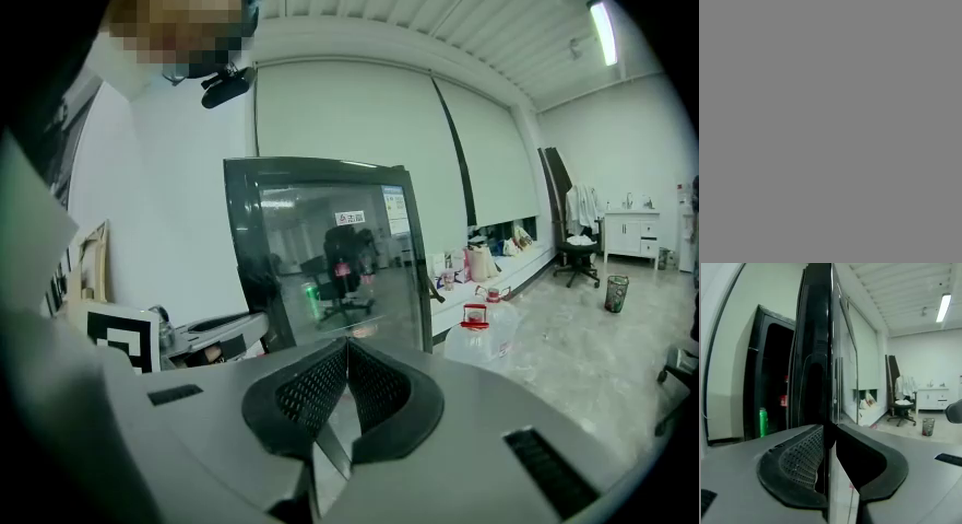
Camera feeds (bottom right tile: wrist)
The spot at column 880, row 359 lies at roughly 3.21 metres from the camera.
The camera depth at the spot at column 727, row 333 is 0.55 metres.
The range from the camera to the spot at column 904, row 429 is 2.16 metres.
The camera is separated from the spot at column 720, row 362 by 0.55 metres.
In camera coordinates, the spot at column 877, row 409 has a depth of 2.59 metres.
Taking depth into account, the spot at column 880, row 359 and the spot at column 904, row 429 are 2.07 metres apart.
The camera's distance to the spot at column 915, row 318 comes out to 2.69 metres.
